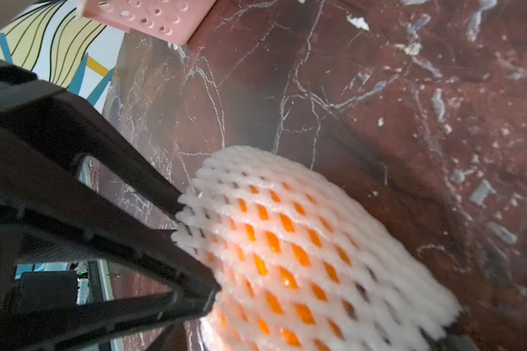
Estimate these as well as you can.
Measure how far the netted orange at (293, 273) is from the gripper's fingertips. I need it in metres. Round it. Return JSON.

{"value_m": 0.02}

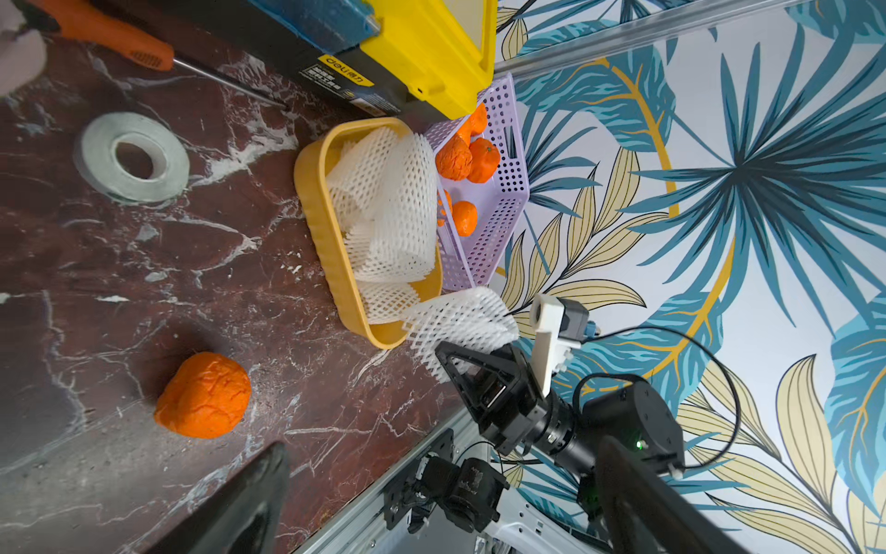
Measure how far the yellow tray at (317, 211) is from the gripper's fingertips. I need it in metres. Round it. Return JSON.

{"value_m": 0.28}

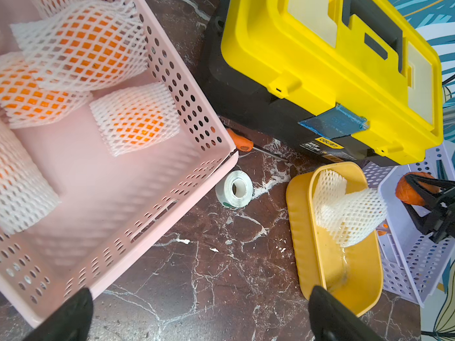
Measure how far the pink basket at (124, 240) is from the gripper's fingertips. I need it in metres. Round it. Return JSON.

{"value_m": 0.17}

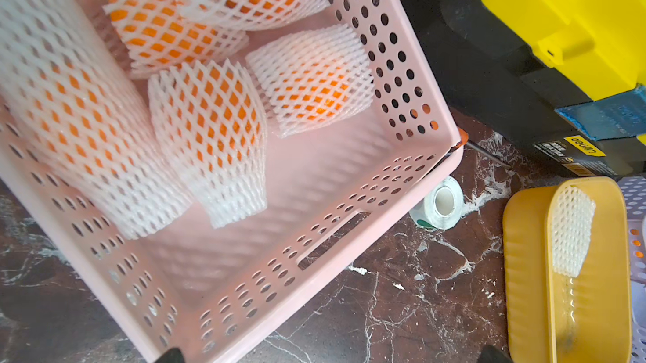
Measure how far the pale pink basket at (393, 66) is from the gripper's fingertips. I need it in metres. Round it. Return JSON.

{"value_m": 0.23}

